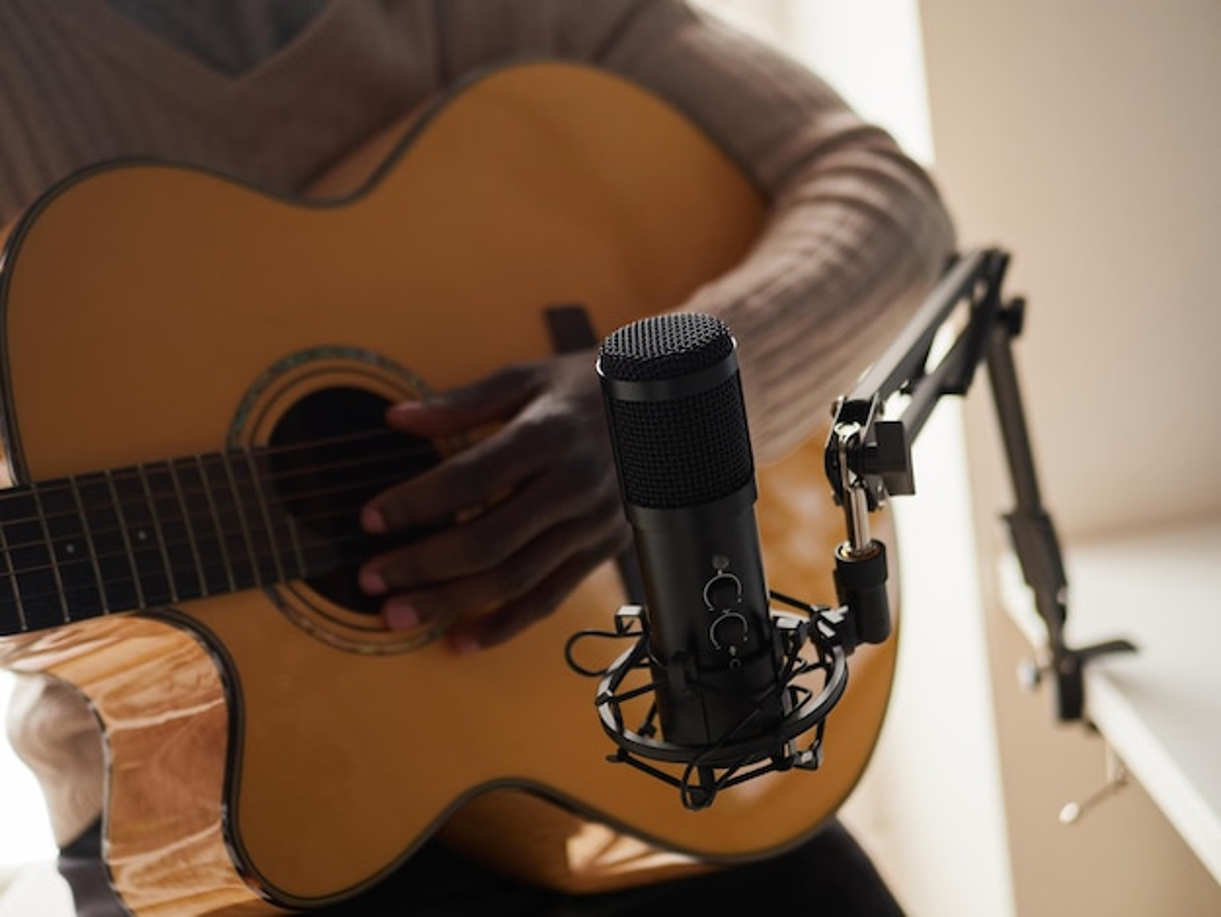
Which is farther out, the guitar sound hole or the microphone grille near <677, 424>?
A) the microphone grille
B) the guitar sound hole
B
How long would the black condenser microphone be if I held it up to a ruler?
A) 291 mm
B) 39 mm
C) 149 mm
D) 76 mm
C
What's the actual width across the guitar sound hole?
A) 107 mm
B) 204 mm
A
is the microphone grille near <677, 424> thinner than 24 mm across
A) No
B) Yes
A
